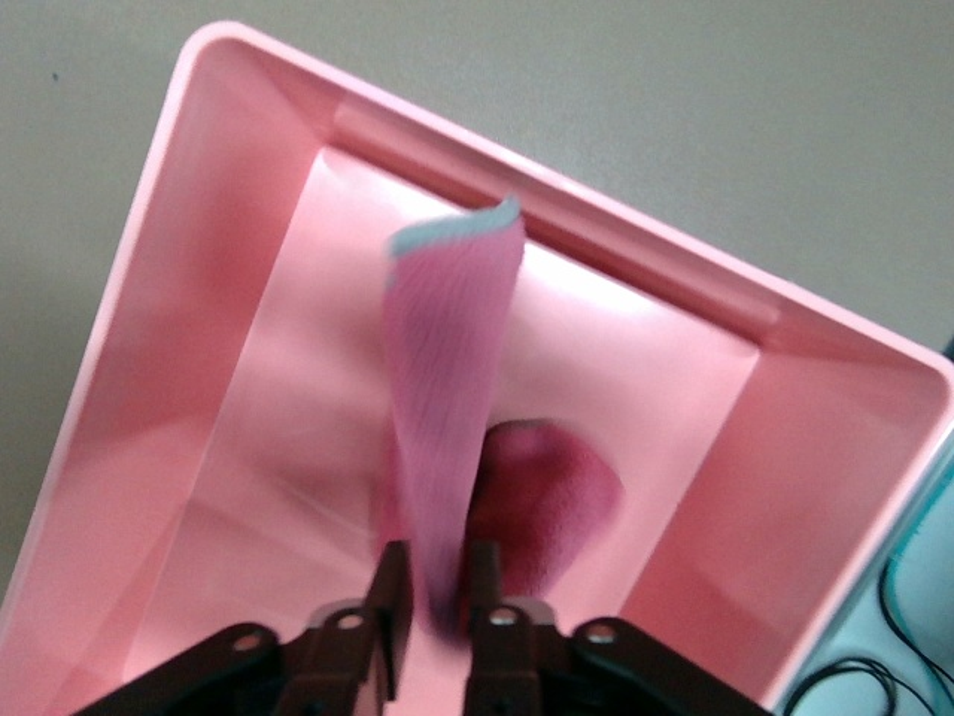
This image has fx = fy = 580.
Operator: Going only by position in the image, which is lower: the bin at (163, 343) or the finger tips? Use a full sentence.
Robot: In the image, the finger tips appear lower than the bin at (163, 343).
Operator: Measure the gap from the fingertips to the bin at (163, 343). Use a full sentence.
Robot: The gap from the gripper tips to the bin at (163, 343) is around 12.4 centimetres.
